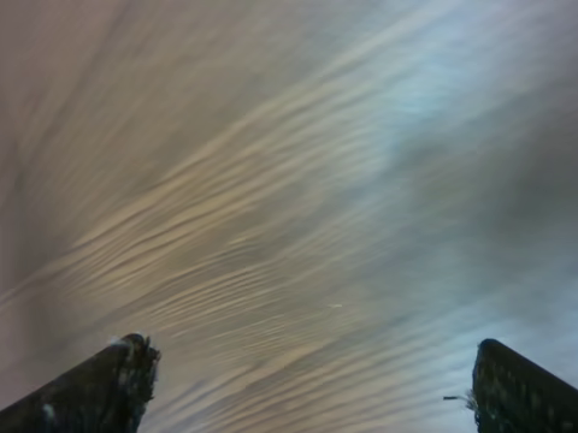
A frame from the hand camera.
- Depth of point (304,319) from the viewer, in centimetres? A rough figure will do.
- 28 centimetres
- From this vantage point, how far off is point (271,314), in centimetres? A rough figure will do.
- 30 centimetres
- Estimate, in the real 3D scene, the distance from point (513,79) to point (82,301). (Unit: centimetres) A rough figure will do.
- 41 centimetres
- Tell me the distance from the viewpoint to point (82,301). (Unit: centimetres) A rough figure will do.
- 40 centimetres
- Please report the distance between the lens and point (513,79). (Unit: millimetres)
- 185 millimetres
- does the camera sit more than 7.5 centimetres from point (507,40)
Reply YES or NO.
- YES
